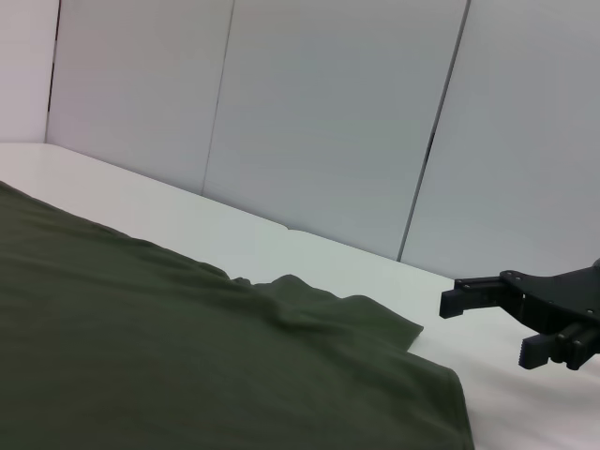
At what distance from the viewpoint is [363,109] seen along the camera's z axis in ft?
2.897

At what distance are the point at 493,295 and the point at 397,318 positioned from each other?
149 millimetres

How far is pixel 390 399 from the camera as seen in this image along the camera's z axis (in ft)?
1.508

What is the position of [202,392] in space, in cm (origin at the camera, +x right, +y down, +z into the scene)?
(-6.6, 11.8, 41.5)

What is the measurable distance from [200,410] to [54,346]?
0.128m

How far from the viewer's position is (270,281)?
0.677 m

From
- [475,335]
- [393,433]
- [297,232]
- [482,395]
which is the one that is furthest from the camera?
[297,232]

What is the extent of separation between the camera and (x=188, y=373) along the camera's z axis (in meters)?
0.435

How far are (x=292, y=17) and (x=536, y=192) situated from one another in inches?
17.99

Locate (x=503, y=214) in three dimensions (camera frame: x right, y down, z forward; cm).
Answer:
(29.8, -2.1, 81.5)

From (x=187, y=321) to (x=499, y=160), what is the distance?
51.2 cm

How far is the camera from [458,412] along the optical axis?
0.458 m

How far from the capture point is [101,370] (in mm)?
415

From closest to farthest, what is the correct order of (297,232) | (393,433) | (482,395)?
(393,433) → (482,395) → (297,232)

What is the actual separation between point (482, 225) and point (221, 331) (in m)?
0.471

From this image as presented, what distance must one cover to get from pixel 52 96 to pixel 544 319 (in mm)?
1020

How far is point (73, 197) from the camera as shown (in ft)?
2.788

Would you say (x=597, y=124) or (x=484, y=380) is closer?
(x=484, y=380)

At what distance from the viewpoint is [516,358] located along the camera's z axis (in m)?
0.612

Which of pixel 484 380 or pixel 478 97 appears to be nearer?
pixel 484 380

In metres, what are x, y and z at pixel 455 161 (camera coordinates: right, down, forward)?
(0.235, -0.098, 0.834)

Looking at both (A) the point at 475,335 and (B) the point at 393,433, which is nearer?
(B) the point at 393,433

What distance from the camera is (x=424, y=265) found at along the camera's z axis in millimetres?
874
